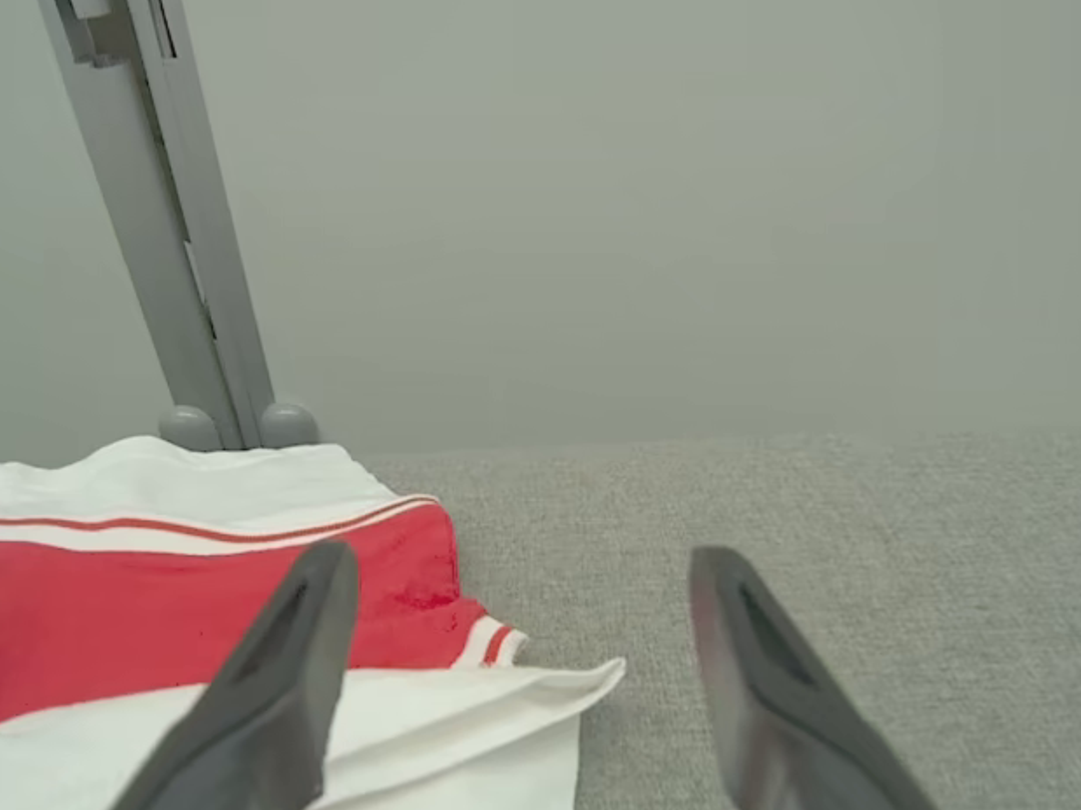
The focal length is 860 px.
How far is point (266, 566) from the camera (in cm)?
24.9
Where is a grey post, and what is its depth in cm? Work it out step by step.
Pixel: (142, 152)
Edge pixels: (94, 172), (212, 138)
Size in the image = sqrt((212 - 94)**2 + (172 - 138)**2) = 123 px
Physical size ~ 7.9 cm
Distance from the camera = focal length * physical size / size in the image = 860 * 7.9 / 123 = 55.2 cm
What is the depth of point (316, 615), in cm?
9.5
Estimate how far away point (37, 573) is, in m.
0.244
